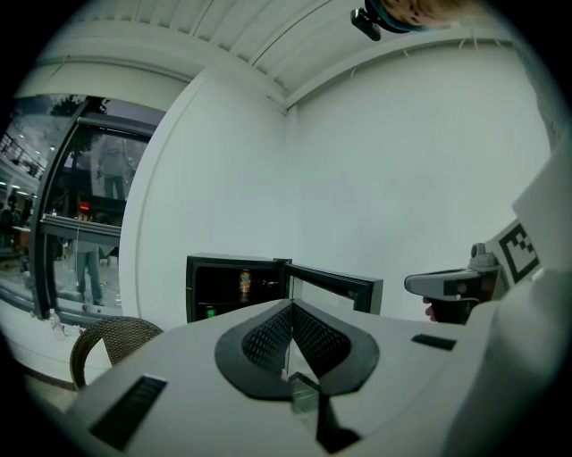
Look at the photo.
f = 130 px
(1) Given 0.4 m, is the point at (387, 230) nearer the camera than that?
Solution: no
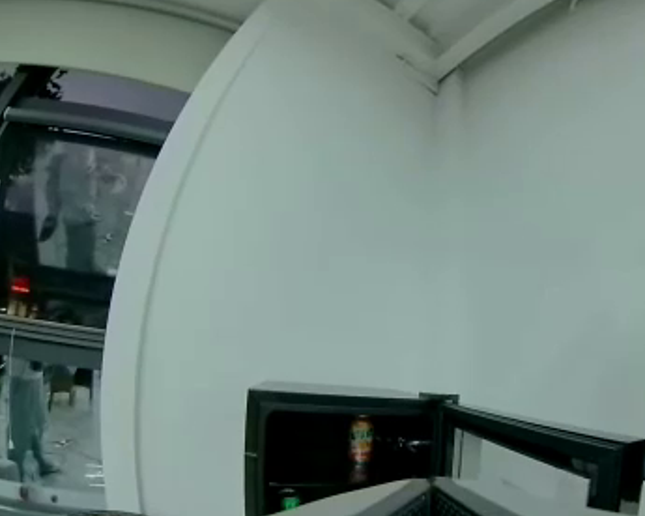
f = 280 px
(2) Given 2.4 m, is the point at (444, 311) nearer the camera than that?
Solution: yes
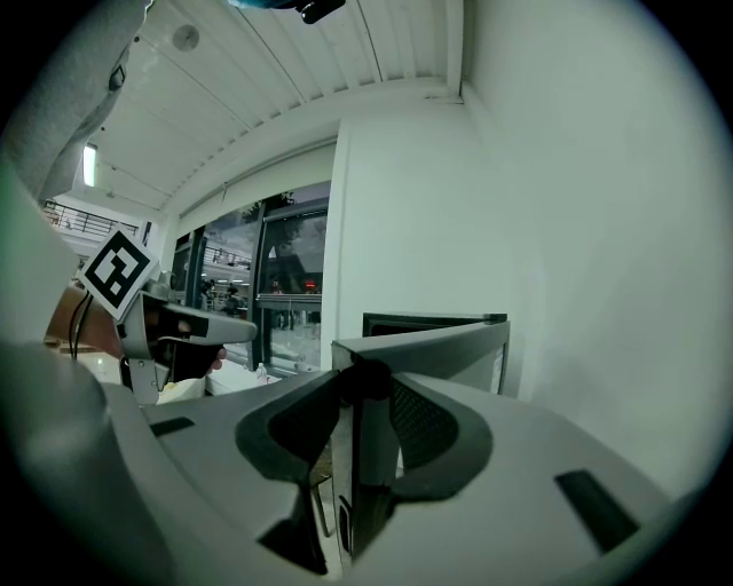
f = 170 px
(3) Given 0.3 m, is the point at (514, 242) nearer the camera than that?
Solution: no
